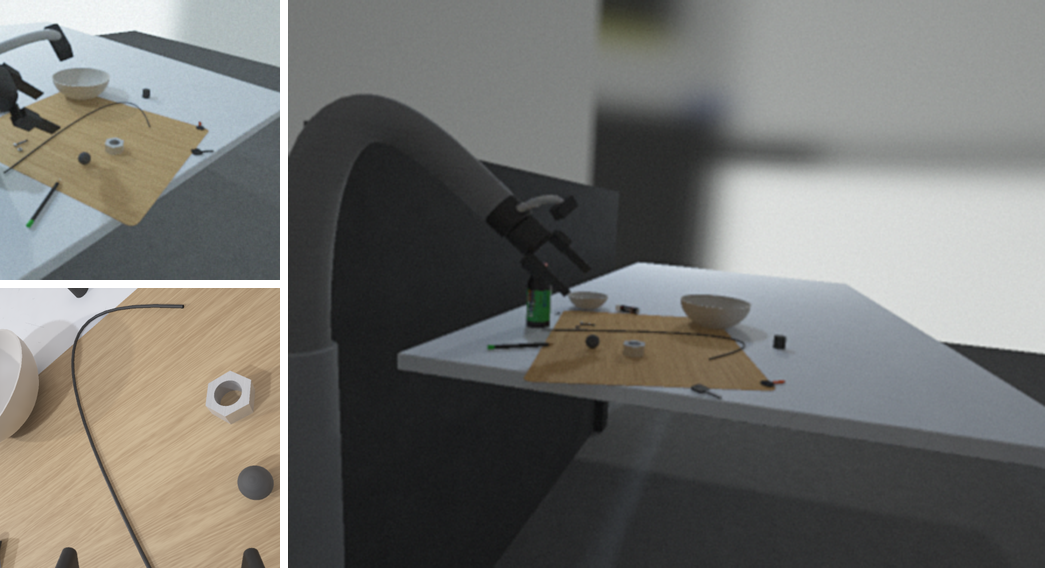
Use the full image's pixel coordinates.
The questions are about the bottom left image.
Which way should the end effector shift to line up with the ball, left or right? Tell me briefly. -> Going by the photo, right.
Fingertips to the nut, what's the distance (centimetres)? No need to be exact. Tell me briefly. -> 18 cm away.
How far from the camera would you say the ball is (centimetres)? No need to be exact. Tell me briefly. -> Estimated at 21 cm.
